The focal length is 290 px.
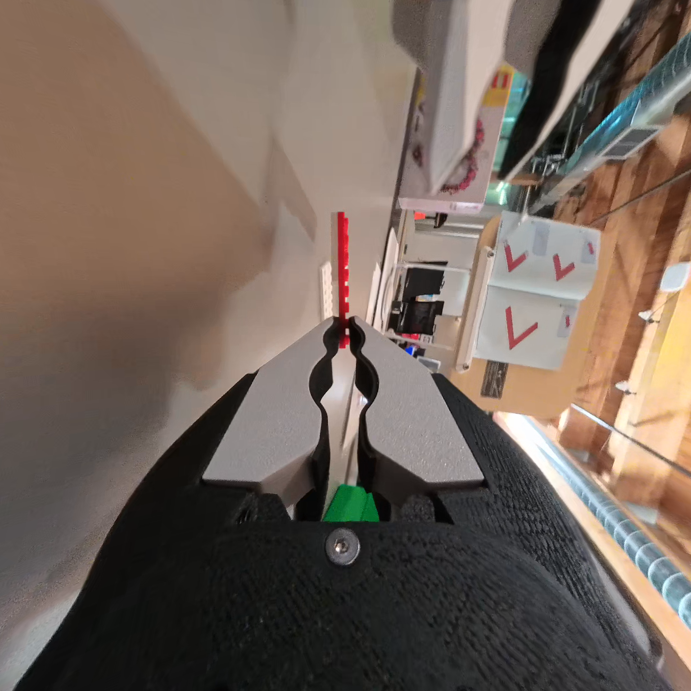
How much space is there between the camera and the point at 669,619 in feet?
6.59

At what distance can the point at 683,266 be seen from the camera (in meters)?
2.60

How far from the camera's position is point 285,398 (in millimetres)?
86

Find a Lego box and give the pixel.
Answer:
(445,187)

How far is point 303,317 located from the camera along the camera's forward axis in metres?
0.21

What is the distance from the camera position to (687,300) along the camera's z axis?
2.64 meters

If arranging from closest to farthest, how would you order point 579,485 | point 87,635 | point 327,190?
point 87,635 → point 327,190 → point 579,485

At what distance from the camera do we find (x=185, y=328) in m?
0.10

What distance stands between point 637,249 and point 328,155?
17.089 feet

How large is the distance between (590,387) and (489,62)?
513.0cm

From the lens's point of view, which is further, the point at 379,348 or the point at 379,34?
the point at 379,34

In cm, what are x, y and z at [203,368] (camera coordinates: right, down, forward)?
(-5.7, 0.9, 11.7)

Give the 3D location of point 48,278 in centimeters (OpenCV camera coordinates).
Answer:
(-6.6, -1.5, 6.4)

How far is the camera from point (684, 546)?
8.359 feet

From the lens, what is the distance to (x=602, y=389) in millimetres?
3926

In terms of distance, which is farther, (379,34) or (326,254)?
(379,34)

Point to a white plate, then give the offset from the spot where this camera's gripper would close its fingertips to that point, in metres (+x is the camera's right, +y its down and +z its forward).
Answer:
(326, 288), offset (-0.015, -0.032, 0.076)

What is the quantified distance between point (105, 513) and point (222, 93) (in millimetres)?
142

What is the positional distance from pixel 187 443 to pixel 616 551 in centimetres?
395.6
